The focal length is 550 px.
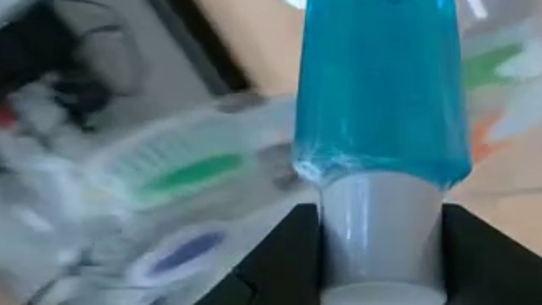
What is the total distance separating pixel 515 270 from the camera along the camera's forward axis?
0.241ft

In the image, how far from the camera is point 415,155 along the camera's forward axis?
3.52 inches

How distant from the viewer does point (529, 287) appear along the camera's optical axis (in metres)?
0.068

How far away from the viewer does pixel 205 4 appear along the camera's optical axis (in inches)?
13.07

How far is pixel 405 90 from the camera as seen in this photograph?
94 millimetres

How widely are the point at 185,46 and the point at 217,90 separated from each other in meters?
0.033

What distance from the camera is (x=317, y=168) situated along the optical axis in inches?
3.76

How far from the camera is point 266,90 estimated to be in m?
0.346

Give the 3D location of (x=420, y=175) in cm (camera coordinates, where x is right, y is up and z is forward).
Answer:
(2.5, -0.4, 9.1)

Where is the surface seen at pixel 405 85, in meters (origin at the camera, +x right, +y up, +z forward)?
(0.024, 0.012, 0.094)

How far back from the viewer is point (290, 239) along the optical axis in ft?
0.292

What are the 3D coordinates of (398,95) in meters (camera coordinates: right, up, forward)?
(0.022, 0.010, 0.093)

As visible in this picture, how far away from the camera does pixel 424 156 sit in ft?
0.294

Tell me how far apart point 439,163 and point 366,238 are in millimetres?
18
